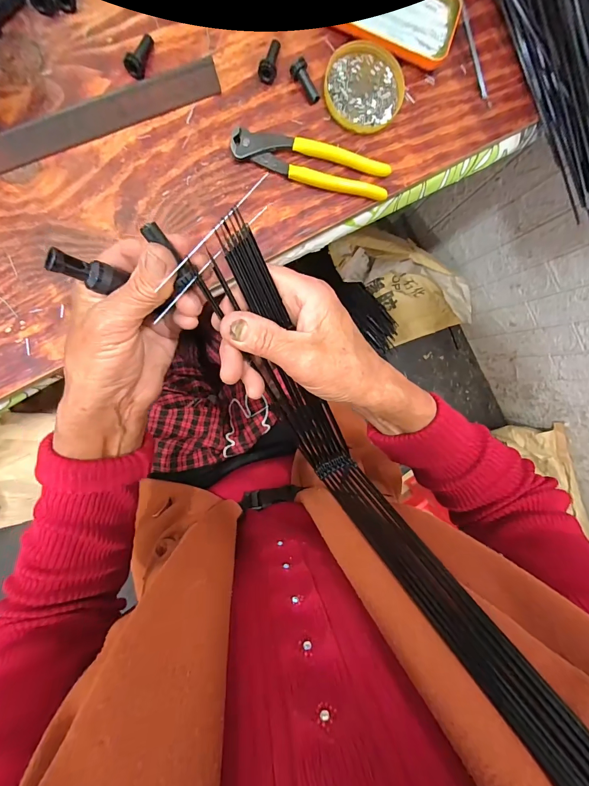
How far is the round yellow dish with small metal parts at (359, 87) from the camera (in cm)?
36.2
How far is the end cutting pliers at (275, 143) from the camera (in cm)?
35.5
